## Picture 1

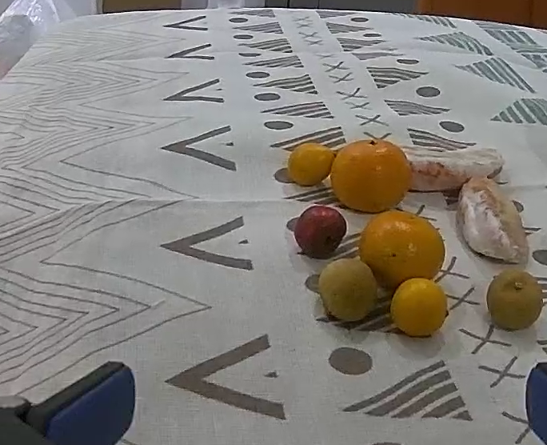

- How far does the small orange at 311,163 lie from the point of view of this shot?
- approximately 33.3 cm
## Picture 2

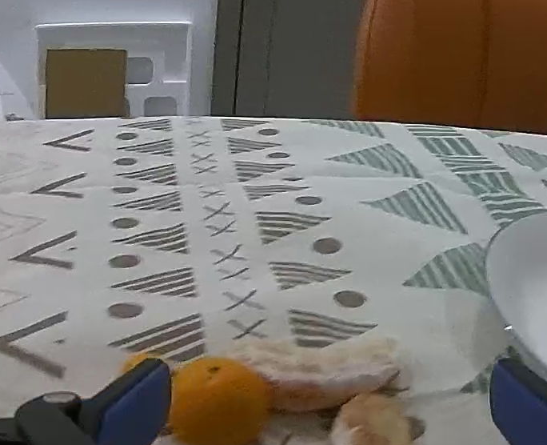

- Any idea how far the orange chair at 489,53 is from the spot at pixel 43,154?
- approximately 66.0 cm
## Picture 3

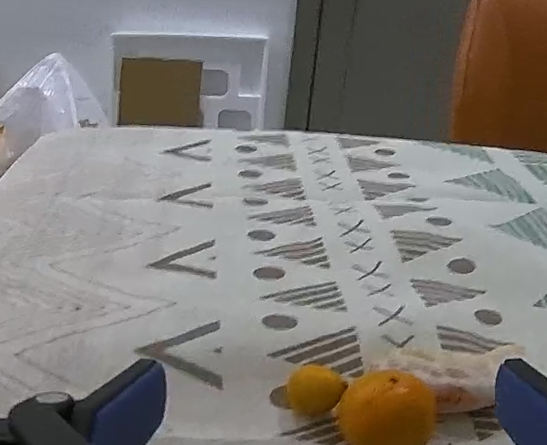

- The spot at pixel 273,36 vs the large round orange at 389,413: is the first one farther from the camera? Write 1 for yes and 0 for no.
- 1
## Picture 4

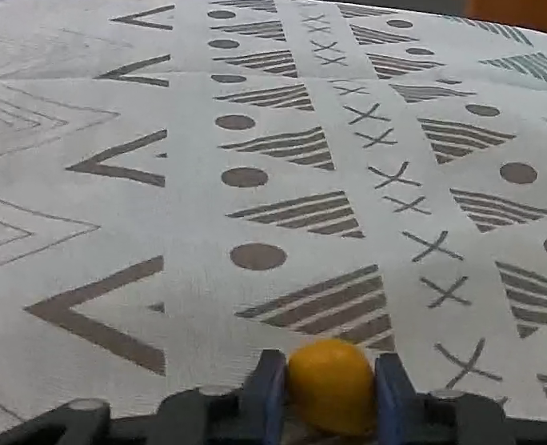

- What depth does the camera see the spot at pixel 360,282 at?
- approximately 19.4 cm
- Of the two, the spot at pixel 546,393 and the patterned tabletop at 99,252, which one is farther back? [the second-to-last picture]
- the patterned tabletop at 99,252
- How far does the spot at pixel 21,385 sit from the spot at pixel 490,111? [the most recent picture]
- approximately 25.0 cm
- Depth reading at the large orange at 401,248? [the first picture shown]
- approximately 25.8 cm
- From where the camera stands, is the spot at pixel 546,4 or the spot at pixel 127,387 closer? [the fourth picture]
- the spot at pixel 127,387
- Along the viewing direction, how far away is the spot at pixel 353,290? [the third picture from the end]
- approximately 34.2 cm
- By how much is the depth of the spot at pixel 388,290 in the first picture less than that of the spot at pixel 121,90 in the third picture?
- 140.9 cm
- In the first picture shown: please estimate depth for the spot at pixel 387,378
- approximately 23.0 cm
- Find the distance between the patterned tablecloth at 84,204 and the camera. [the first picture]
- approximately 31.5 cm
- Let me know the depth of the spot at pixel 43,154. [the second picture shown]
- approximately 46.4 cm
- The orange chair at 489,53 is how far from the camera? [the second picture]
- approximately 82.9 cm
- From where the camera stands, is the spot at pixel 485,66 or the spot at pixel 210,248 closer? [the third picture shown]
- the spot at pixel 210,248
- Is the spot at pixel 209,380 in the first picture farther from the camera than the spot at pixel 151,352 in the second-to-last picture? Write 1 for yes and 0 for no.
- 0
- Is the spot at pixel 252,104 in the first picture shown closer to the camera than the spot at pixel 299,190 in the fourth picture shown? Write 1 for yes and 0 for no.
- 0
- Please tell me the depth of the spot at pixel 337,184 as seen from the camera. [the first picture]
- approximately 31.6 cm
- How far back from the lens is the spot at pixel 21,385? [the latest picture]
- approximately 15.6 cm
